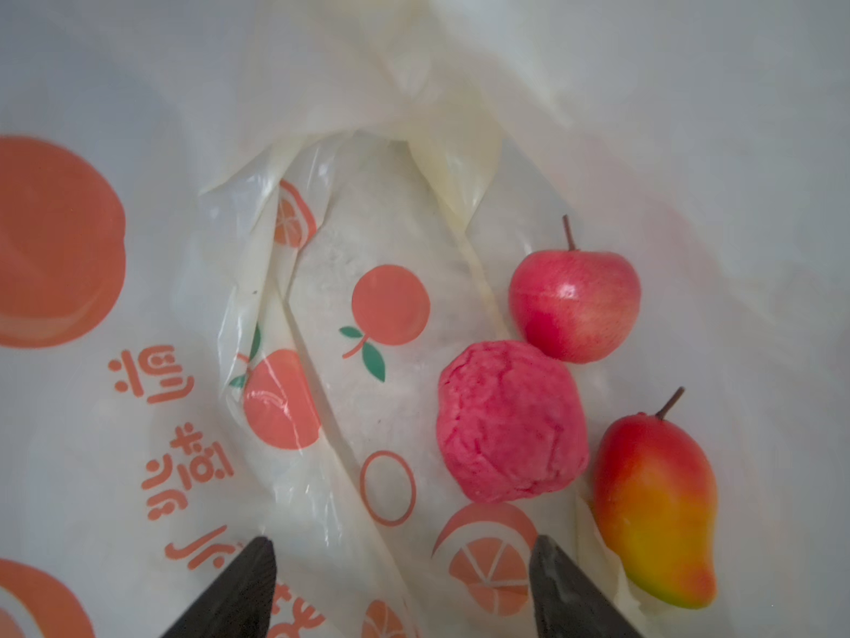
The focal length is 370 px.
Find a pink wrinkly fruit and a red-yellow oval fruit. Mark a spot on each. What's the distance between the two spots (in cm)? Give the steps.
Pink wrinkly fruit: pixel (510, 422), depth: about 14.6 cm
Red-yellow oval fruit: pixel (656, 506), depth: about 18.3 cm
Gap across the image: about 9.7 cm
Depth gap = 18.3 - 14.6 = 3.7 cm
Distance = sqrt(gap across the image^2 + depth gap^2) = sqrt(9.7^2 + 3.7^2) = 10.4 cm
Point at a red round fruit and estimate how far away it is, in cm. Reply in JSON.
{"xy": [575, 306], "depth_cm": 19.3}
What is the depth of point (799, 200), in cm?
31.9
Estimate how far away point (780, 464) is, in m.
0.250
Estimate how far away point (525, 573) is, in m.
0.195
